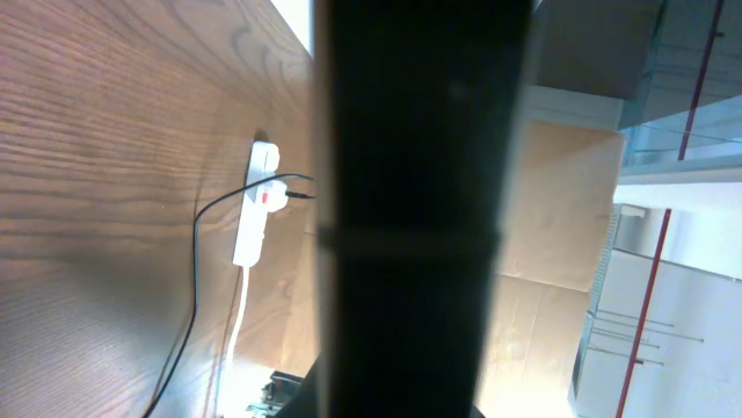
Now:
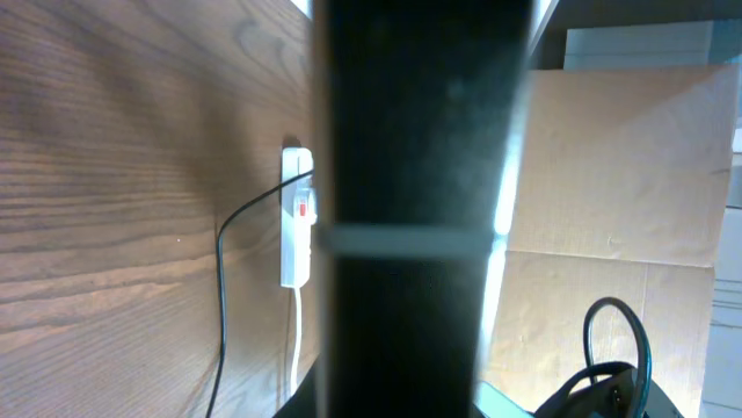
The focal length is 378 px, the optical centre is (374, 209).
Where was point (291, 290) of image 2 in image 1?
[240, 269]
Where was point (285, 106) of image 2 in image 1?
[261, 104]
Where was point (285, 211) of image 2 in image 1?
[248, 197]
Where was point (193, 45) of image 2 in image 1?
[200, 44]
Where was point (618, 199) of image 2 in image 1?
[527, 227]
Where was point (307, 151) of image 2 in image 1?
[275, 147]
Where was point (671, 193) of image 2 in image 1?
[566, 228]
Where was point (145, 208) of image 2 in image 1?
[143, 175]
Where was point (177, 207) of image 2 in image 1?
[166, 178]
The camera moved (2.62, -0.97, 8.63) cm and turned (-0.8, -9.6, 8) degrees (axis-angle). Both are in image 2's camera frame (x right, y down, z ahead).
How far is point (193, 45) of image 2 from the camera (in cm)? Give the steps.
Match in image 1: (200, 44)
Lens distortion: small
With the camera's turn undone = (200, 44) rotated by (0.8, 9.6, -8) degrees = (251, 69)
Disparity in x = 251 - 193 = 58 px
Pixels from centre = 251 - 374 = -123 px
Depth = (focal length * move right - pixels from centre * move ahead) / disparity = (378 * 2.62 - (-123) * 8.63) / 58 = (990.36 - (-1061.49)) / 58 = 2051.85 / 58 = 35.4 cm
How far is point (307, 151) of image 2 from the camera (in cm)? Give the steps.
Match in image 1: (275, 147)
Lens distortion: small
With the camera's turn undone = (275, 147) rotated by (0.8, 9.6, -8) degrees = (332, 153)
Disparity in x = 332 - 307 = 25 px
Pixels from centre = 332 - 374 = -42 px
Depth = (focal length * move right - pixels from centre * move ahead) / disparity = (378 * 2.62 - (-42) * 8.63) / 25 = (990.36 - (-362.46)) / 25 = 1352.82 / 25 = 54.1 cm
